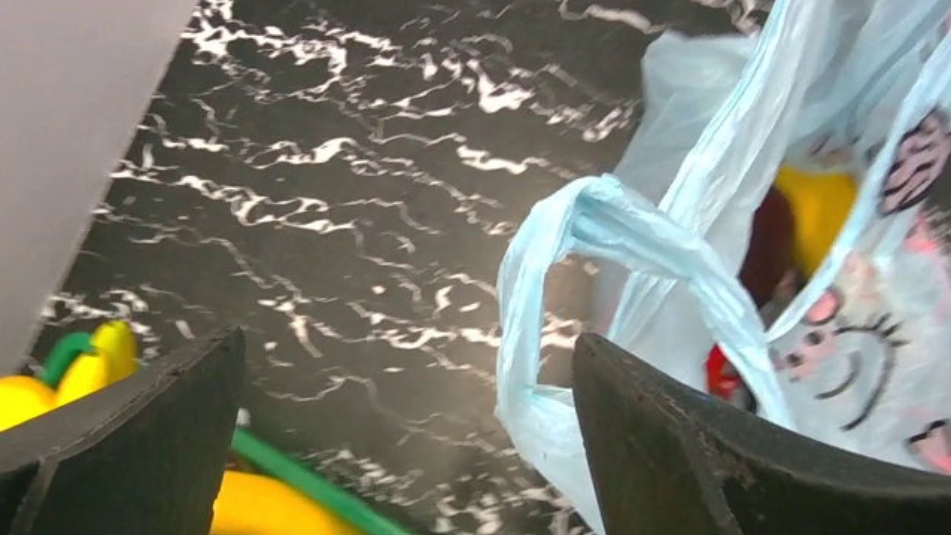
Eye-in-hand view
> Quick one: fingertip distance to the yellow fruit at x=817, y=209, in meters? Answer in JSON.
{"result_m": 0.347}
